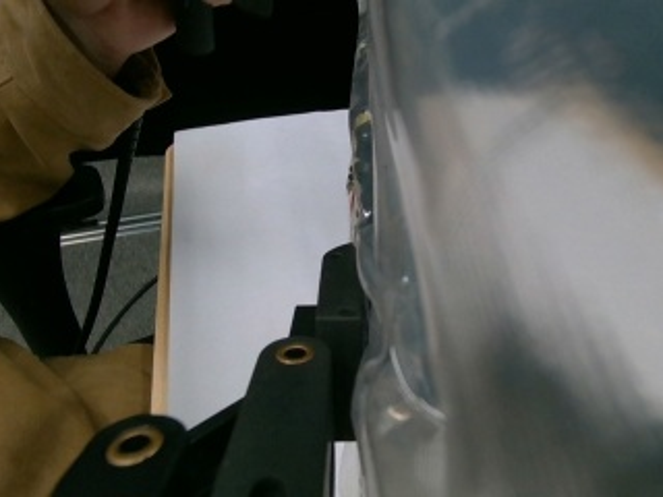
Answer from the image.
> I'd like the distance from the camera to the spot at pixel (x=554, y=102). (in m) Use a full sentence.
The camera is separated from the spot at pixel (x=554, y=102) by 0.23 meters.
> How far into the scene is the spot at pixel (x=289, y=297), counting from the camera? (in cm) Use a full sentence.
Looking through the camera, the spot at pixel (x=289, y=297) is about 38 centimeters away.
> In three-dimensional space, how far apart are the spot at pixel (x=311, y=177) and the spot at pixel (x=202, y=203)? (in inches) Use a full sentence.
The Euclidean distance from the spot at pixel (x=311, y=177) to the spot at pixel (x=202, y=203) measures 5 inches.
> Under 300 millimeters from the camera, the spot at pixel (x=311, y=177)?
Nope
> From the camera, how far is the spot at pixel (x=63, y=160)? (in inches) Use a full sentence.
The spot at pixel (x=63, y=160) appears at a camera distance of 16 inches.
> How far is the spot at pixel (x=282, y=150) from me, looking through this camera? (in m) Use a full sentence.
The distance from the camera to the spot at pixel (x=282, y=150) is 0.53 meters.
